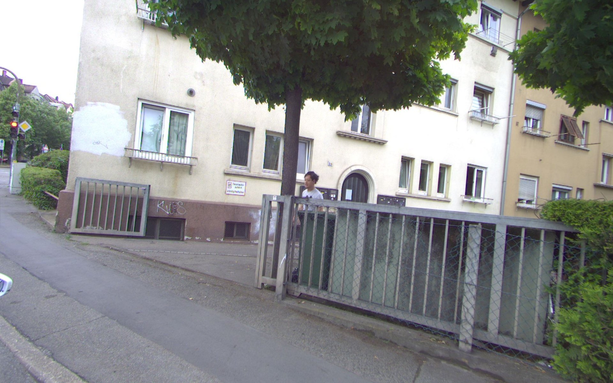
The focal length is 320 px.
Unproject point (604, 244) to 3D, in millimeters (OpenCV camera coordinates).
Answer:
(2245, 325, 2388)

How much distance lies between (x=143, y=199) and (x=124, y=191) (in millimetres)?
411

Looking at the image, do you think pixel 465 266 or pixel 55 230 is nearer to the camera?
pixel 465 266

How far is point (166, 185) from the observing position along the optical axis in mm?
7317

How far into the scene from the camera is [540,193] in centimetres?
1326

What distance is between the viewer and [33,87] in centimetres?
7940

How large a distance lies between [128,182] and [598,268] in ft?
25.5

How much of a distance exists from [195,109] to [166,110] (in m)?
0.66

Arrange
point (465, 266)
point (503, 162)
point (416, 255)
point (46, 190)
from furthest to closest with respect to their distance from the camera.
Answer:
point (503, 162)
point (46, 190)
point (416, 255)
point (465, 266)

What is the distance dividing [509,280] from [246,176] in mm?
6323

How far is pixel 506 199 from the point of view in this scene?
41.1 feet

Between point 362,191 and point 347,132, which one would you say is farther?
point 362,191

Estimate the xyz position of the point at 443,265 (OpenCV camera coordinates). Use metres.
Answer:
(1.36, 0.63, 3.15)

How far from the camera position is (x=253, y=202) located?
8.22m

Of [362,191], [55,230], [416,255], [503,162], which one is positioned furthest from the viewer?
[503,162]

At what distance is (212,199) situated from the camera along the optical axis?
777 centimetres

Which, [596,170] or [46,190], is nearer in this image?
[46,190]

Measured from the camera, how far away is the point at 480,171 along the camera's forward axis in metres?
12.0

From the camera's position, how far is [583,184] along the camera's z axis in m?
14.4

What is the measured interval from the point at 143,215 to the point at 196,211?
1.13 meters

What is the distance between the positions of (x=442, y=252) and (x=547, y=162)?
13.6m

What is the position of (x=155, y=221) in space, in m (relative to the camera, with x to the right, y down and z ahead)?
(-3.61, 0.49, 7.45)

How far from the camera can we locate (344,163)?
9.31 metres
